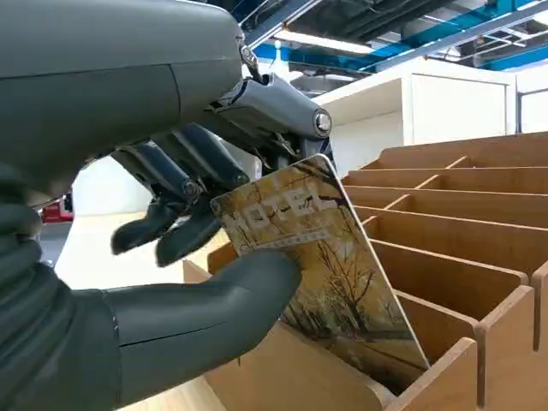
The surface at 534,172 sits 0.164 m from the camera.
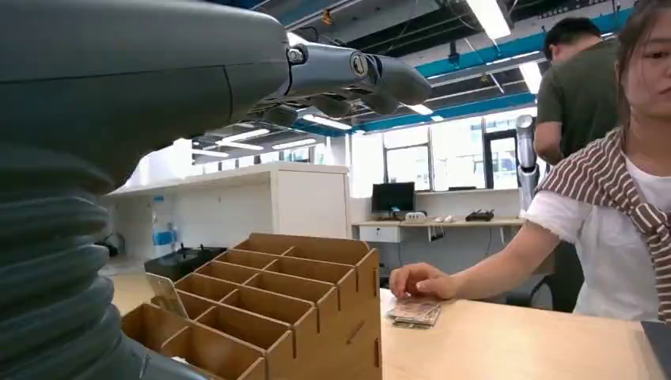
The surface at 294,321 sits 0.262 m from the camera.
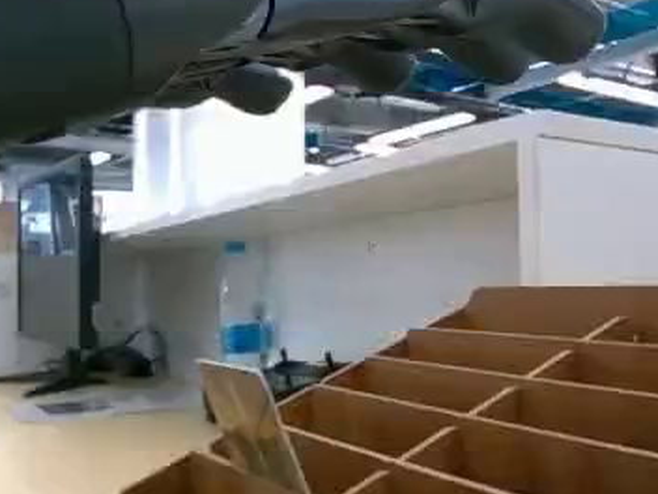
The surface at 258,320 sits 1.101 m from the camera.
